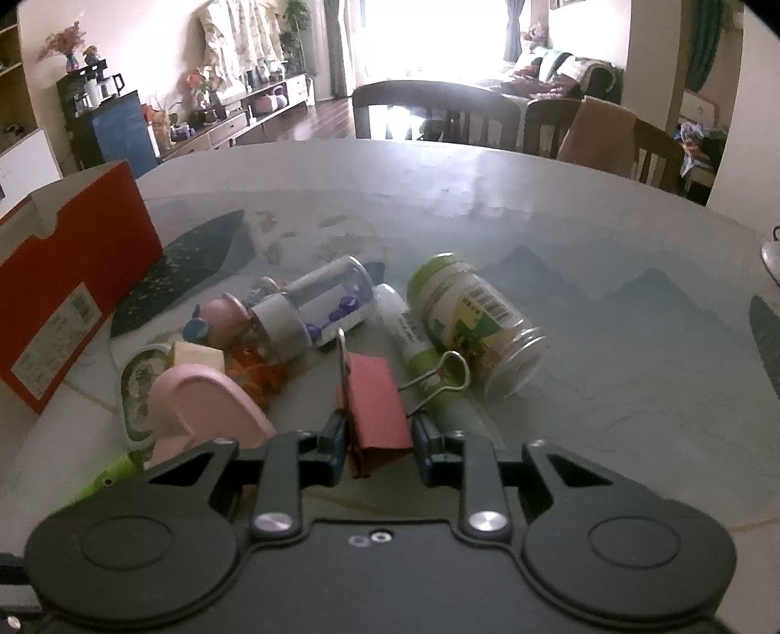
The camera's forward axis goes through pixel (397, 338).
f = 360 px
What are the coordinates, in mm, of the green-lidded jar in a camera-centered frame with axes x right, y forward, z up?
(46, 174, 8)
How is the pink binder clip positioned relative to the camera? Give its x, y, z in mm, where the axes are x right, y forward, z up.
(-3, 145, -25)
